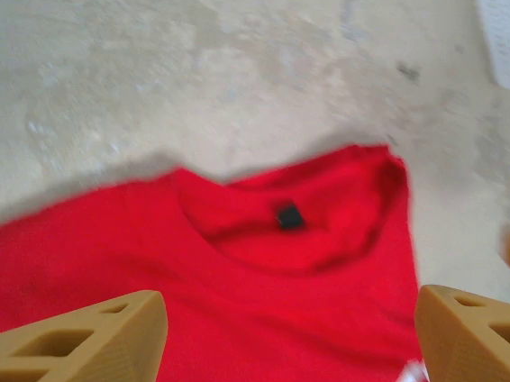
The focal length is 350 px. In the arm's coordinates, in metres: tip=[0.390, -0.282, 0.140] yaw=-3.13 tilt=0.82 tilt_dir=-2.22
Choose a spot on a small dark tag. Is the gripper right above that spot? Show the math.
Small dark tag: at (288, 216)
Spot straight below the gripper: (171, 266)
Error right in the image ≈ 0.068 m
Error up in the image ≈ 0.028 m
Image right, in the arm's axes = (cos(yaw), sin(yaw)) = (cos(-3.13), sin(-3.13)) = (-1.000, -0.012)
Image up, in the arm's axes = (-sin(yaw), cos(yaw)) = (0.012, -1.000)
Move = error right × image right + error up × image up = 0.068 × (-1.000, -0.012) + 0.028 × (0.012, -1.000) = (-0.068, -0.029) m
New position = tip + move = (0.390, -0.282) + (-0.068, -0.029) = (0.322, -0.311) m
Distance to move = √((-0.068)² + (-0.029)²) = 0.074 m
Lined up (within 0.02 m)? 0.074 ≥ 0.02, so no
